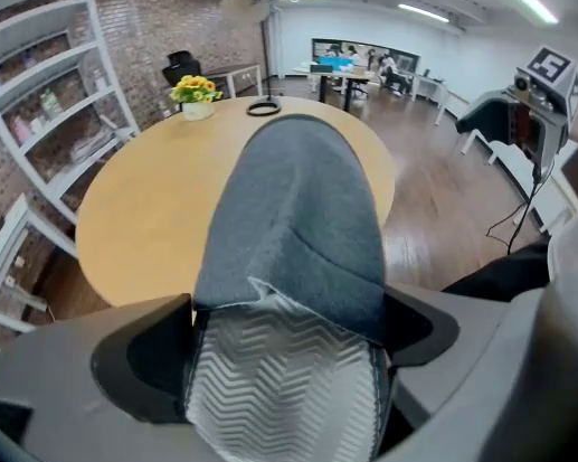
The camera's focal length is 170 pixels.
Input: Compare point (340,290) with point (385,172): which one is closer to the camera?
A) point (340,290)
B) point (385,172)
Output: A
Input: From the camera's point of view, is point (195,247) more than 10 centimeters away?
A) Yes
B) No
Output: A
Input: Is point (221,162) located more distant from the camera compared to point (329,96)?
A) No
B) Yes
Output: A
